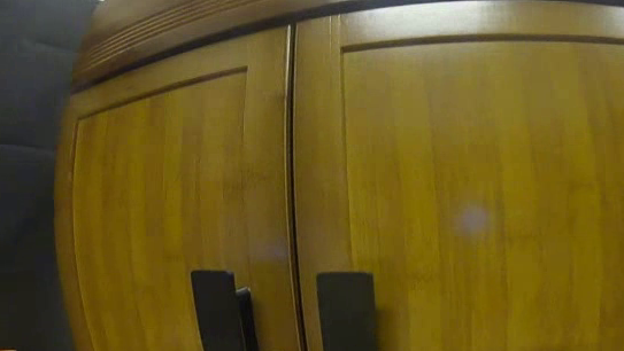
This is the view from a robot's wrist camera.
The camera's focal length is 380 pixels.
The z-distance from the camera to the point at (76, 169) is 32.2 centimeters.
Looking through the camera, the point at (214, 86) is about 27.4 centimeters away.
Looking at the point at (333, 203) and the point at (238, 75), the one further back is the point at (238, 75).
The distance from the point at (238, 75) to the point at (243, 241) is 13.9 centimeters.
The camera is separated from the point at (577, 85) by 17.3 centimeters.
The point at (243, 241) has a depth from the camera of 23.8 centimeters.
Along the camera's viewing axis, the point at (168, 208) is 26.8 centimeters out.
